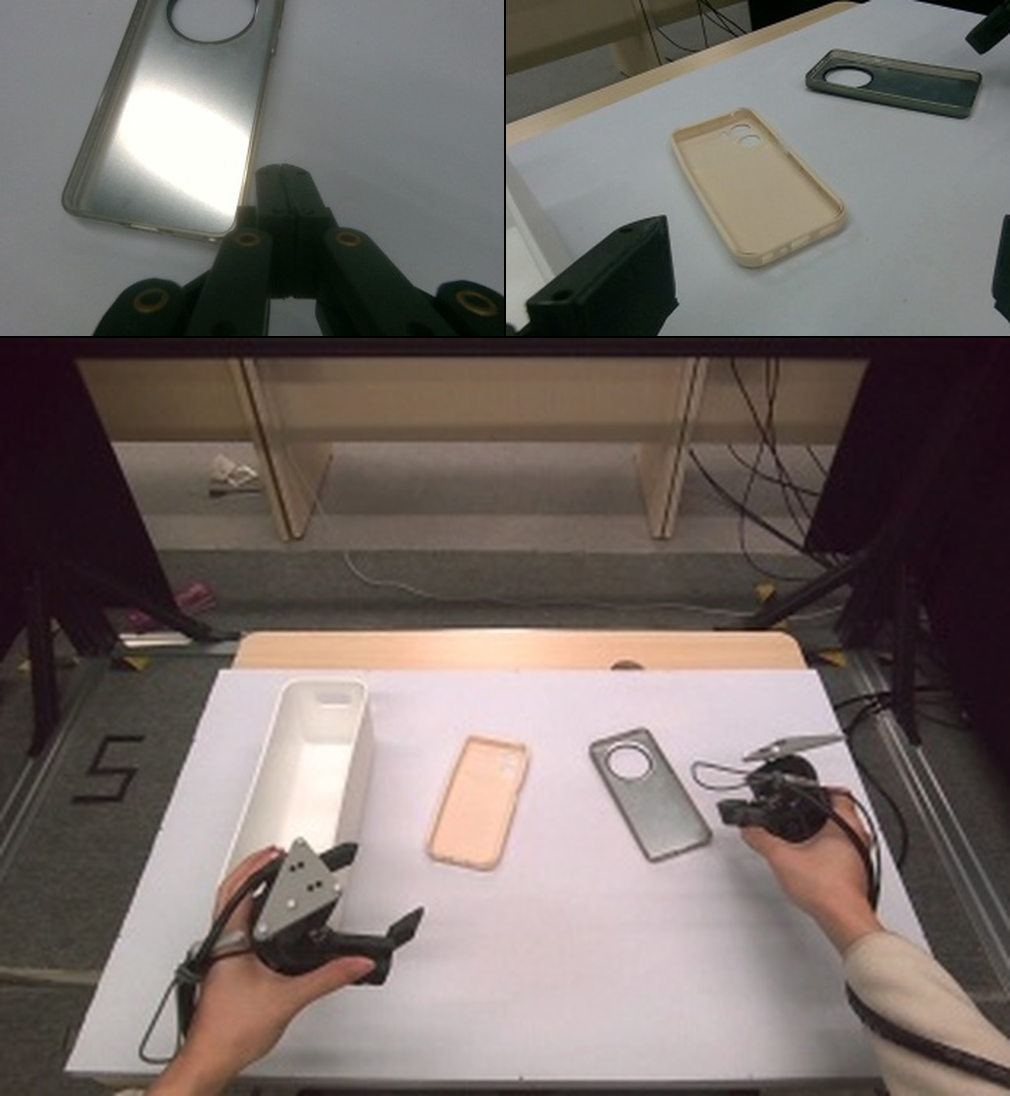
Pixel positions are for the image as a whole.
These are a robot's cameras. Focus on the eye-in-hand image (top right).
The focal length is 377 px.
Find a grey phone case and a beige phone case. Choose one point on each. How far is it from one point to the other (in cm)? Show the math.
Grey phone case: pixel (896, 80), depth ~ 39.3 cm
Beige phone case: pixel (757, 184), depth ~ 28.6 cm
Difference in the image plane ~ 17.5 cm
Depth difference = 39.3 - 28.6 = 10.7 cm
Total distance = sqrt(difference in the image plane**2 + depth difference**2) = sqrt(17.5**2 + 10.7**2) = 20.5 cm
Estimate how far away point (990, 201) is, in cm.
26.5
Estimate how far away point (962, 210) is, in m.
0.260
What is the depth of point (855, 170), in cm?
29.6
